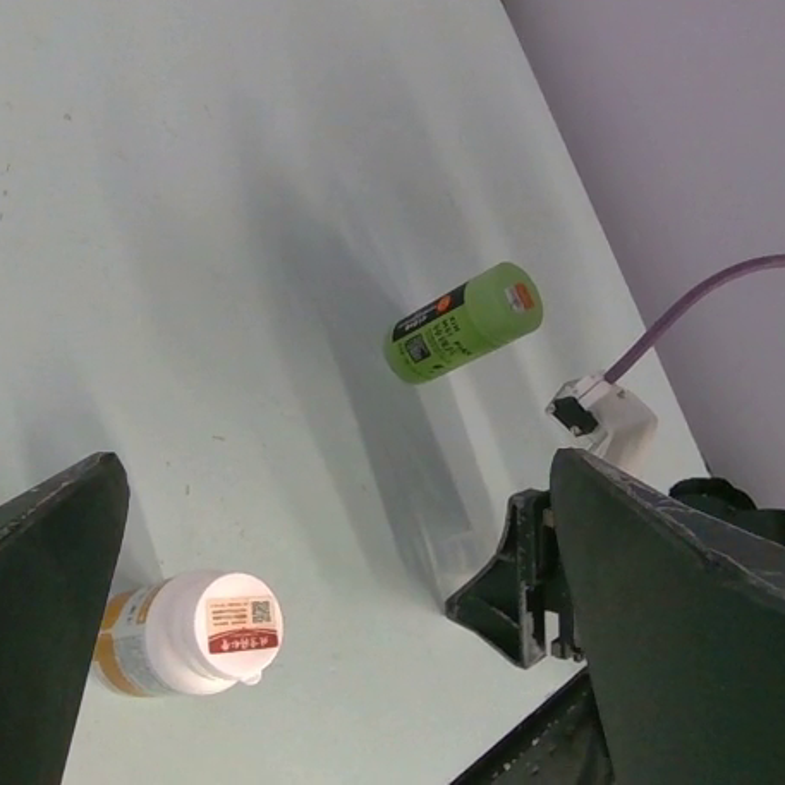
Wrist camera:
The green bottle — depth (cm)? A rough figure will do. The camera is 47 centimeters from the green bottle.
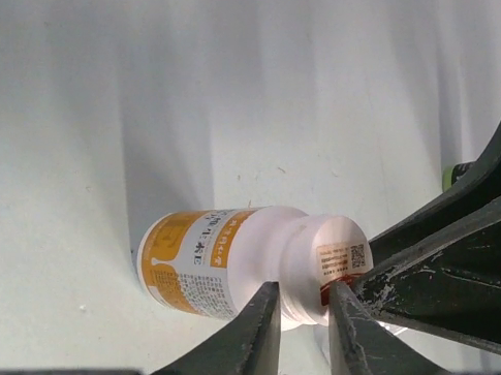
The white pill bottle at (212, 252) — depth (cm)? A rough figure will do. The camera is 17 centimeters from the white pill bottle.
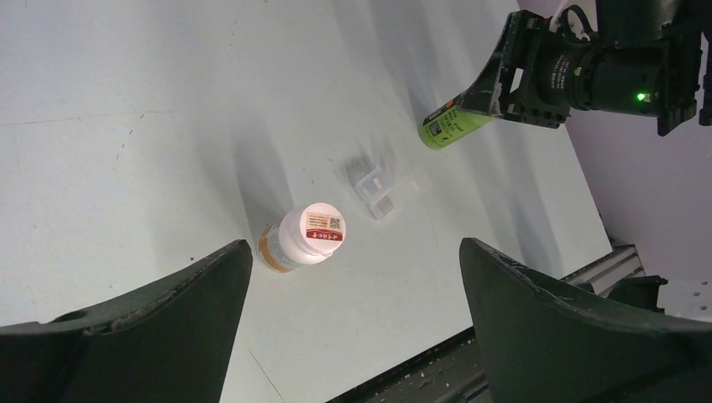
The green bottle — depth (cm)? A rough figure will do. The camera is 46 centimeters from the green bottle.
